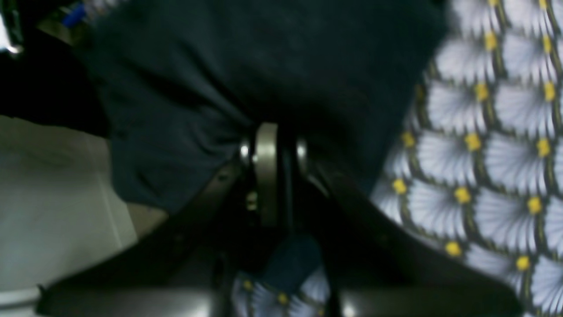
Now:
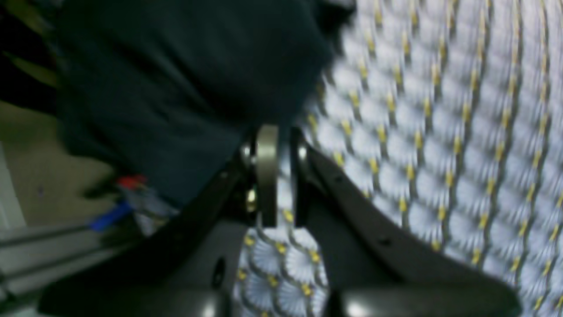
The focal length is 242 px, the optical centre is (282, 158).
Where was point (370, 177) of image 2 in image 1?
[520, 222]
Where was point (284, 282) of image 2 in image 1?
out of view
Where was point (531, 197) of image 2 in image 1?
out of view
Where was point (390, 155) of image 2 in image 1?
[559, 181]
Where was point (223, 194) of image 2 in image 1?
on the gripper
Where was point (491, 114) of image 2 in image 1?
out of view
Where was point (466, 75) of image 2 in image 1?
out of view
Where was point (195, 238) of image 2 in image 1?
on the gripper
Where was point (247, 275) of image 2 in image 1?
out of view
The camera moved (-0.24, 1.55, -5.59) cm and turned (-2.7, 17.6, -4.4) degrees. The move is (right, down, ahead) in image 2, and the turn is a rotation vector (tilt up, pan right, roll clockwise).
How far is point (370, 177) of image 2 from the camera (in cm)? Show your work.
In image 1: (520, 222)
Lens distortion: small
With the camera's turn undone = (520, 222) rotated by (2.7, -17.6, 4.4) degrees = (400, 210)
Shift in y = 210 − 177 = 33 px
Pixels from centre = 210 − 158 = 52 px
Depth = (focal length × move down − pixels from centre × move ahead) / shift = (242 × 1.55 − 52 × (-5.59)) / 33 = (375.1 − (-290.68)) / 33 = 665.78 / 33 = 20.2 cm
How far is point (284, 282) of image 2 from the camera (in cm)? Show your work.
In image 1: out of view, so can't triangulate
Depth by eye ≈ 19.5 cm
